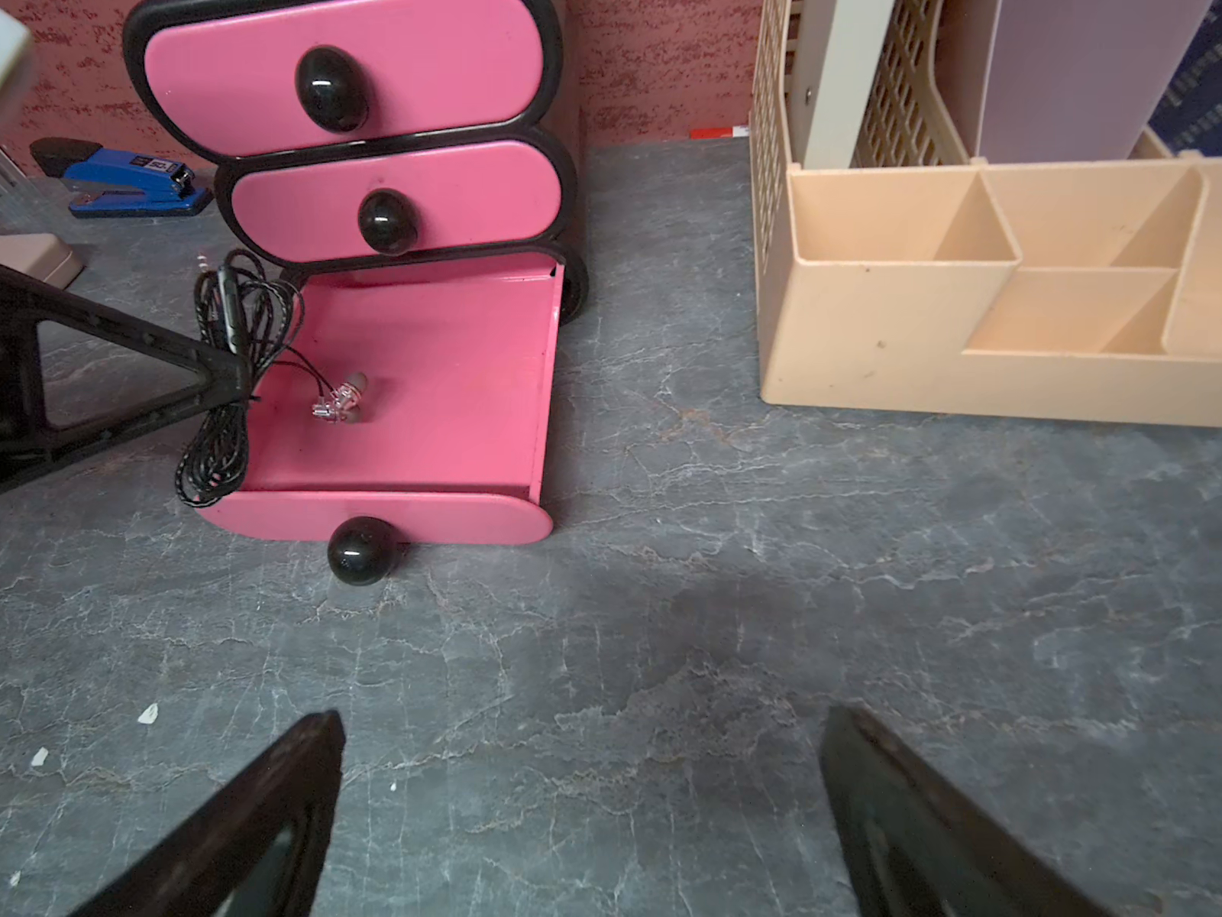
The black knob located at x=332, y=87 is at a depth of 21.4 cm.
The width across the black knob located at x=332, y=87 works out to 2.9 cm.
